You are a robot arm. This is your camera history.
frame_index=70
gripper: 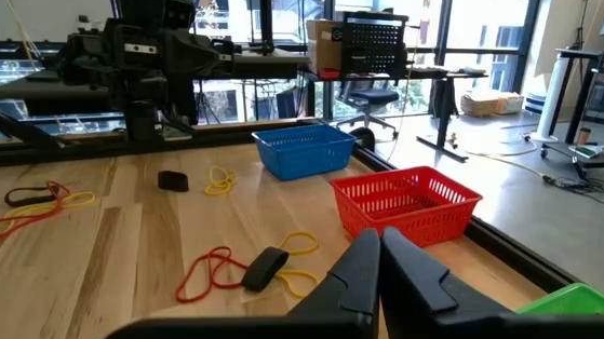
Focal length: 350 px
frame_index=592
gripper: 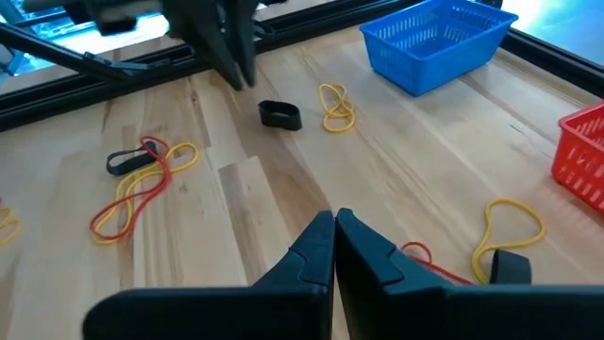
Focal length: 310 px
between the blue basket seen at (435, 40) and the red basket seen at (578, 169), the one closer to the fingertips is the red basket.
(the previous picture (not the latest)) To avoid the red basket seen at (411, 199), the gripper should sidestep left.
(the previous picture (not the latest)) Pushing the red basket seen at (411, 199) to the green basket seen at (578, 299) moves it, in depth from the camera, closer
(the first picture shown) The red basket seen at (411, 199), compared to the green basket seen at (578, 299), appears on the left side in the image.
